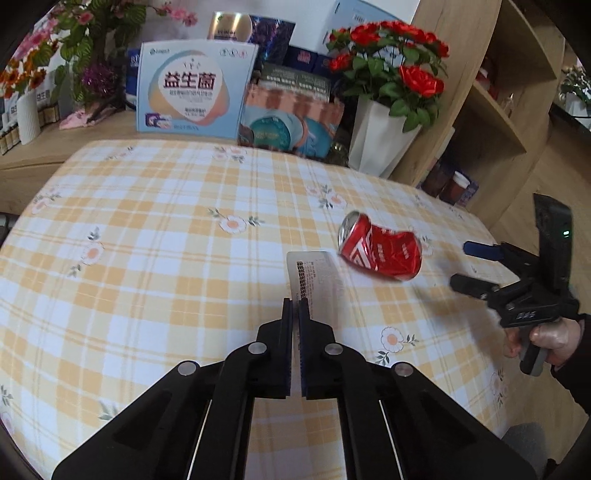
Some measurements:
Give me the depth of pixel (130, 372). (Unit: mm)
121 mm
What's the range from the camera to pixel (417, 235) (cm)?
37.6 cm
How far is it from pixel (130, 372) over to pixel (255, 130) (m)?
0.445 m
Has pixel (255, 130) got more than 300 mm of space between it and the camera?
yep
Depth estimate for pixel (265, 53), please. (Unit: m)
0.420 m
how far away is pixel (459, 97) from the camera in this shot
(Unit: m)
0.337 m
